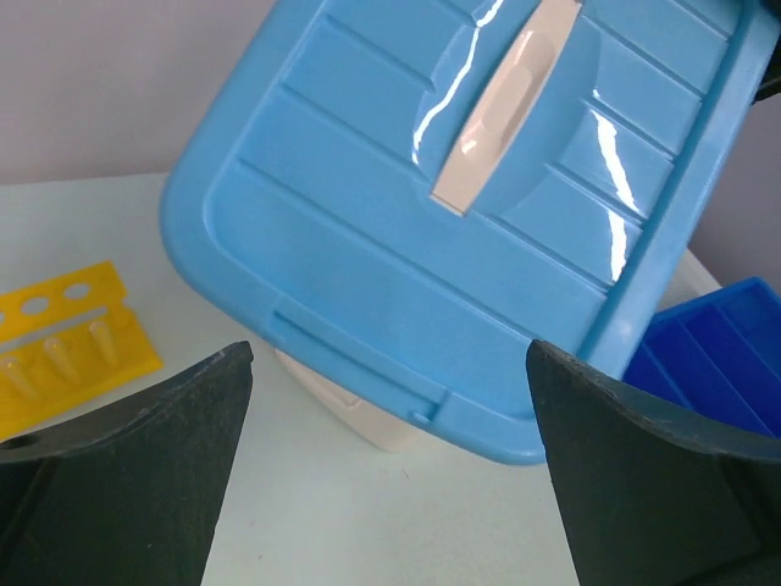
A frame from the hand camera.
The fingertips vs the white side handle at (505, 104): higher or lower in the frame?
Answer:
Lower
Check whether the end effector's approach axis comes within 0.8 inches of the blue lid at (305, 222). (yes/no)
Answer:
No
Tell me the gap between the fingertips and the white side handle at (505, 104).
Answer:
157 millimeters
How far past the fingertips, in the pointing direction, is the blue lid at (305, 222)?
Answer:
88 millimeters
